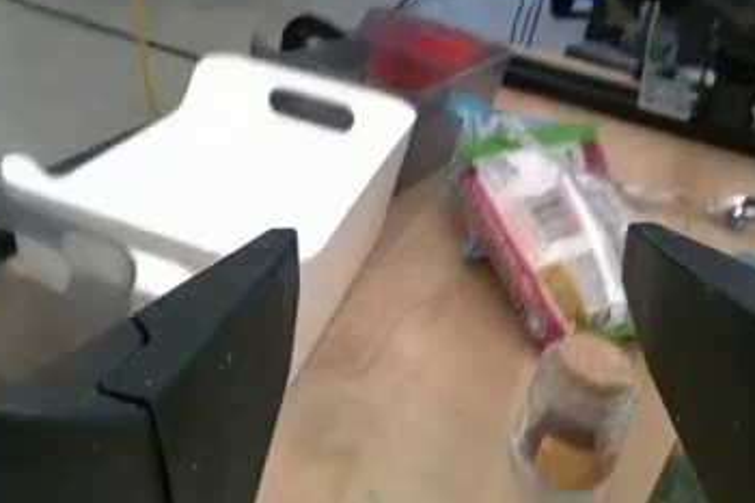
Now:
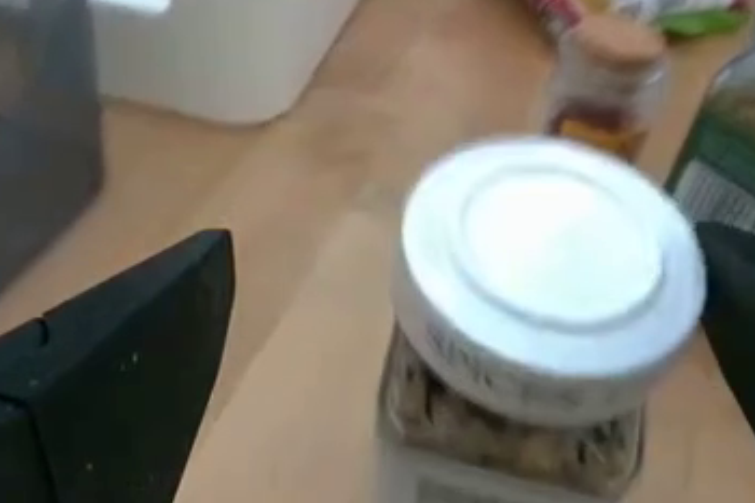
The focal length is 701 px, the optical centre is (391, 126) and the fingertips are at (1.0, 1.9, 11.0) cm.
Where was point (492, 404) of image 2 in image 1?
out of view
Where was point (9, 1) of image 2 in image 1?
[43, 276]
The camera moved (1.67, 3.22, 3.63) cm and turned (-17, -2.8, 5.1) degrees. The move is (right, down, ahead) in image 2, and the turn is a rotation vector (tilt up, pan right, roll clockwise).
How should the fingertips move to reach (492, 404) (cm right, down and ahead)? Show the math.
Match in image 1: out of view, so can't triangulate
Depth by eye ~ 9.2 cm
Right of the camera = (x - centre x) * depth / focal length = (492 - 391) * 9.2 / 701 = 1.3 cm
Down from the camera = (y - centre y) * depth / focal length = (404 - 126) * 9.2 / 701 = 3.6 cm
From the fingertips = (right, down, depth) - fingertips = (1.3, 3.6, 9.2) - (1.0, 1.9, 11.0) = (0.3, 1.7, -1.8) cm
Between the fingers? maybe
